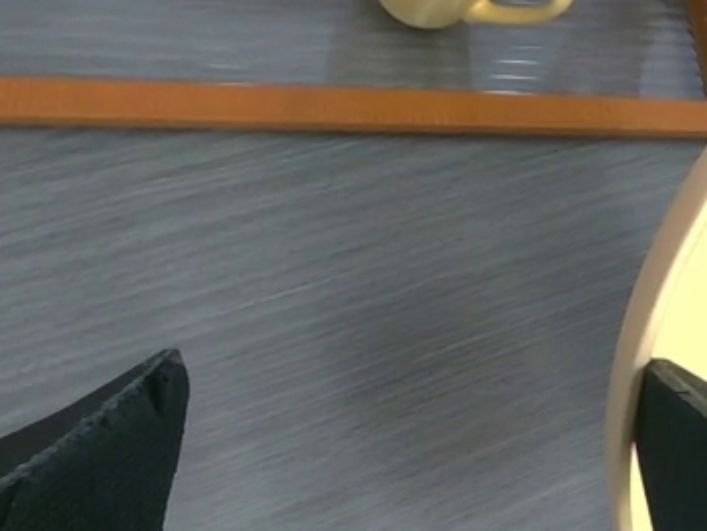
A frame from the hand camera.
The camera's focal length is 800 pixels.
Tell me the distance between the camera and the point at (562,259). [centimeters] approx. 41.6 cm
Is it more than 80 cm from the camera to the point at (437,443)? nope
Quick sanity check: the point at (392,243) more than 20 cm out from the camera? yep
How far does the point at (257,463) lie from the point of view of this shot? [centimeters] approx. 36.0 cm
